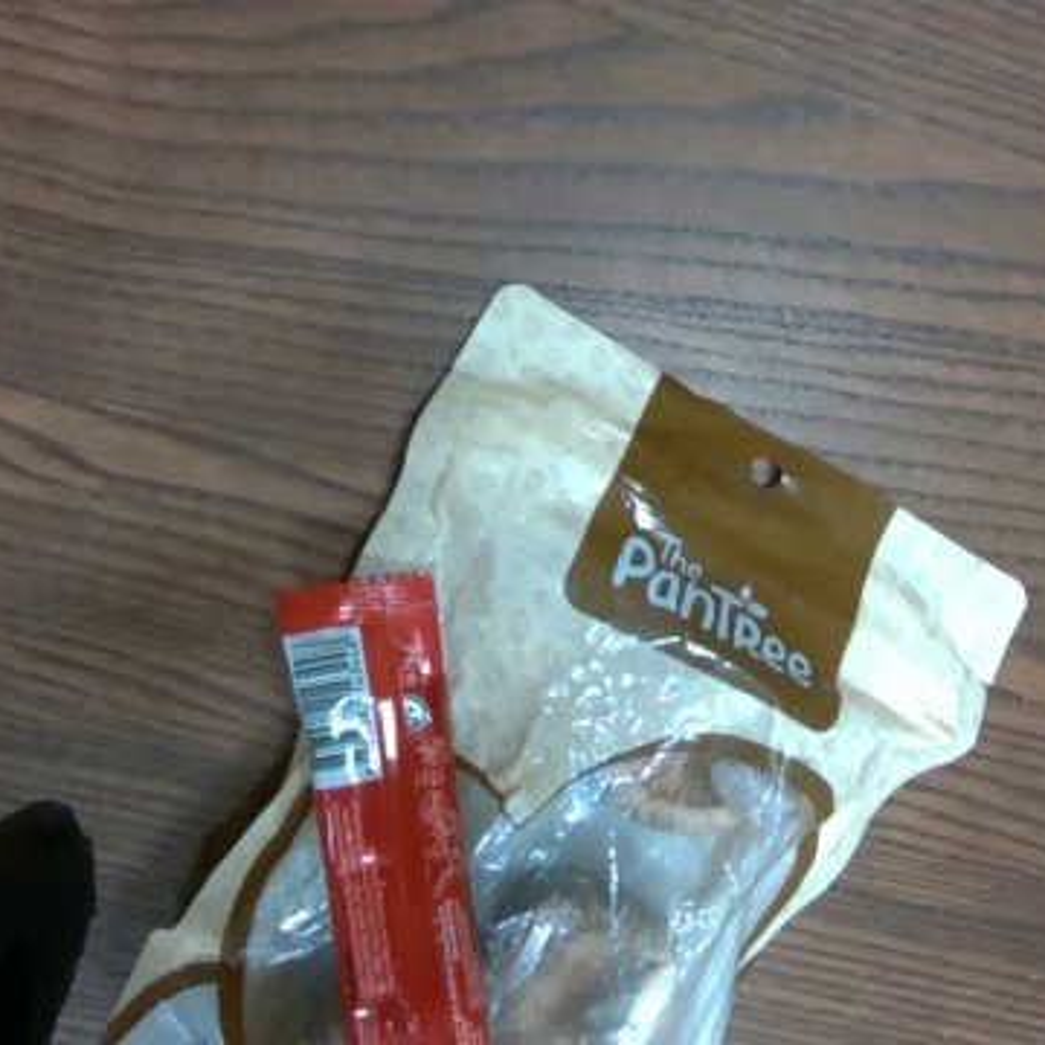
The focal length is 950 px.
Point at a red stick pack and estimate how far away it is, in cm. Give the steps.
Pixel: (381, 814)
Edges: (321, 823), (457, 806)
Size in pixels = sqrt((457 - 321)^2 + (823 - 806)^2) = 137 px
Actual size: about 2.8 cm
Distance = focal length * actual size / size in pixels = 950 * 2.8 / 137 = 19.4 cm
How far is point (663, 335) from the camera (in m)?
0.229
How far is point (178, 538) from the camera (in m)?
0.215
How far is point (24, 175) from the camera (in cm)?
20.8
